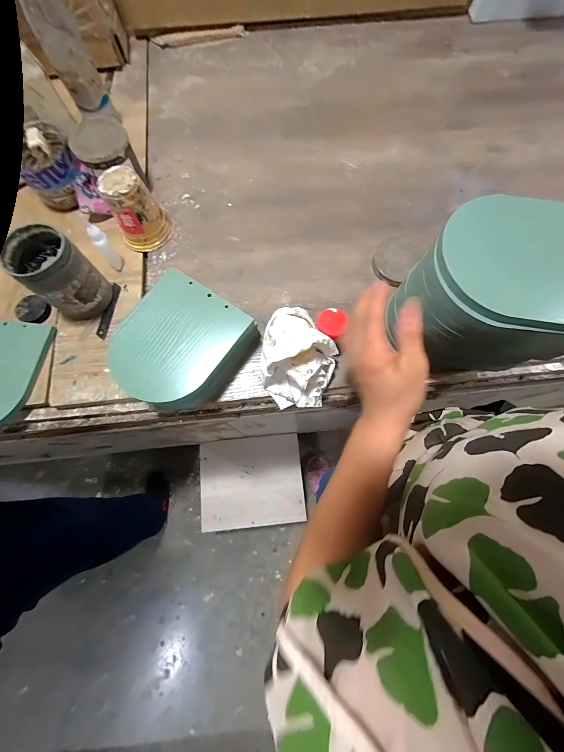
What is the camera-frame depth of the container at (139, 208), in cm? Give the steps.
Opposite edges: (113, 166), (158, 249)
Physical size across the view ~ 15.2 cm
Size in the image = sqrt((158 - 113)**2 + (249 - 166)**2) = 94 px
Focal length ~ 280 px
Distance from the camera = focal length * physical size / size in the image = 280 * 15.2 / 94 = 45.3 cm
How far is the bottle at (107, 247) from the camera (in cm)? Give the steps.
Opposite edges: (88, 222), (121, 271)
Physical size across the view ~ 9.4 cm
Size in the image = sqrt((121 - 88)**2 + (271 - 222)**2) = 59 px
Distance from the camera = focal length * physical size / size in the image = 280 * 9.4 / 59 = 44.6 cm
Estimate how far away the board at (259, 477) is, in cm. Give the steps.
Opposite edges: (200, 483), (303, 483)
Physical size across the view ~ 36.4 cm
Size in the image = 303 - 200 = 103 px
Distance from the camera = focal length * physical size / size in the image = 280 * 36.4 / 103 = 99.0 cm
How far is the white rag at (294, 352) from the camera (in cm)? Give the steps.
Opposite edges: (297, 306), (297, 408)
Physical size across the view ~ 13.9 cm
Size in the image = 408 - 306 = 102 px
Distance from the camera = focal length * physical size / size in the image = 280 * 13.9 / 102 = 38.2 cm
